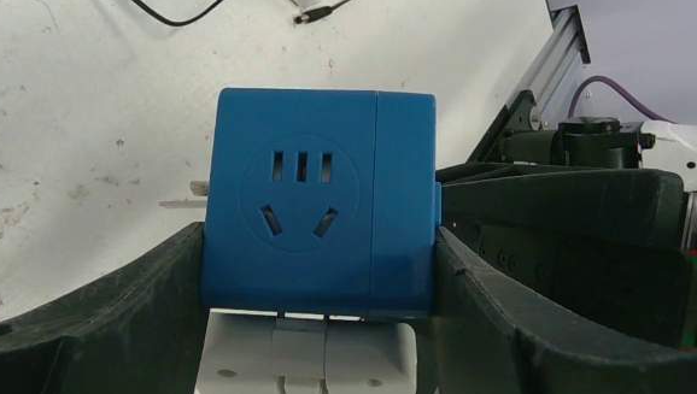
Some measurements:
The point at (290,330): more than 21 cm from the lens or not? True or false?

false

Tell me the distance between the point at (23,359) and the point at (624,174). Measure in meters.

Straight line: 0.157 m.

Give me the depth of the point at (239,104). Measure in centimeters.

Looks like 14.2 cm.

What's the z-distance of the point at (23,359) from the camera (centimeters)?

The point at (23,359) sits about 6.1 cm away.

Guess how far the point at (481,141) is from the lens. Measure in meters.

Roughly 0.561 m.

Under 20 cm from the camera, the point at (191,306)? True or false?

true

